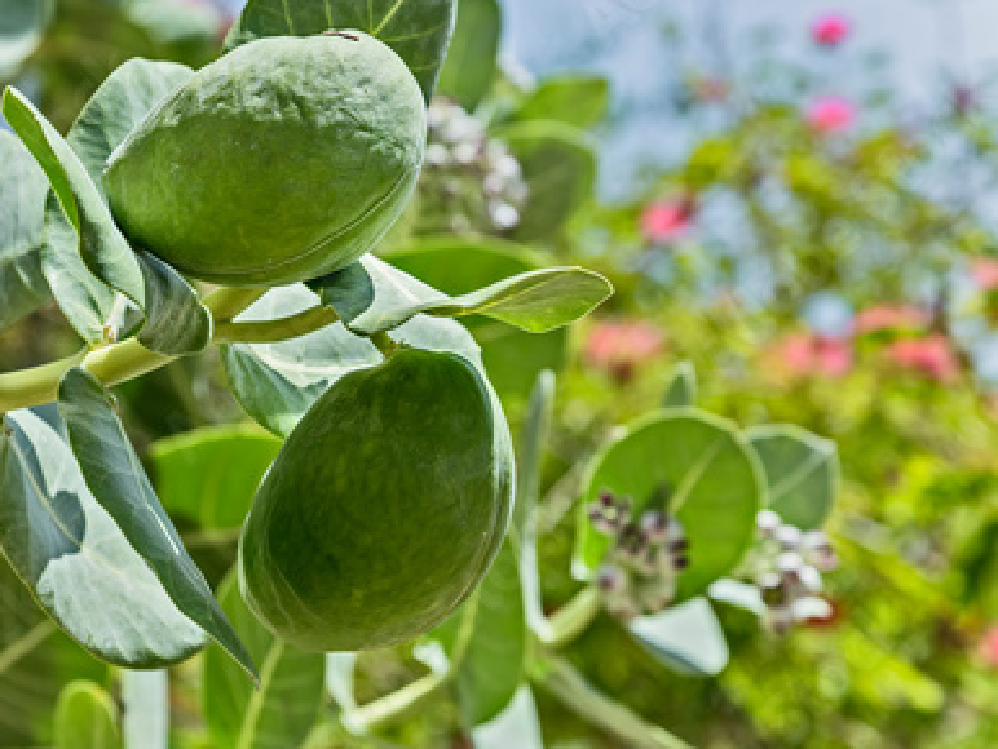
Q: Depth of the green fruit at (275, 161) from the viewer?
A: The depth is 57 centimeters.
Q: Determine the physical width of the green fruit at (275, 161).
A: Just about 7 centimeters.
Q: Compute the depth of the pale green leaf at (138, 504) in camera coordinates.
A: I'd estimate 60 centimeters.
